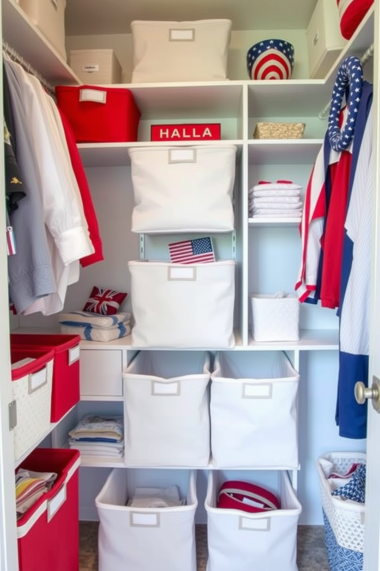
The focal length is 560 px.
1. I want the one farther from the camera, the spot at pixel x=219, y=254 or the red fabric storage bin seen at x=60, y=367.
the spot at pixel x=219, y=254
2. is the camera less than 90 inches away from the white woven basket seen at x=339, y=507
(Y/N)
Y
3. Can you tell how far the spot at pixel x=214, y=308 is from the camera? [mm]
roughly 1795 millimetres
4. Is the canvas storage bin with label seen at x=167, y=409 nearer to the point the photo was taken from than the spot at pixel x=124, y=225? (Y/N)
Y
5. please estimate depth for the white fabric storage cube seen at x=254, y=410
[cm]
roughly 180.5 centimetres
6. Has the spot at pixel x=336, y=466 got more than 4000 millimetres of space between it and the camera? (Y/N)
N
